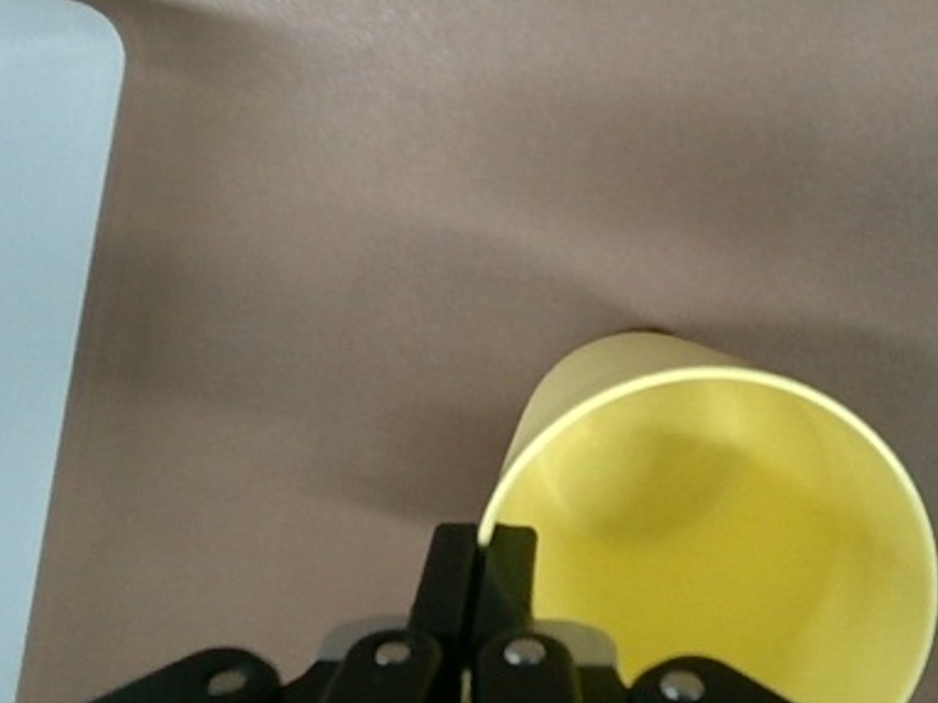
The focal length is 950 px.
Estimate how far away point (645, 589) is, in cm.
21.8
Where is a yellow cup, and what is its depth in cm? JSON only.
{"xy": [721, 515], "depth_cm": 22.5}
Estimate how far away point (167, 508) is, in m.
0.249
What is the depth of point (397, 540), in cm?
24.7
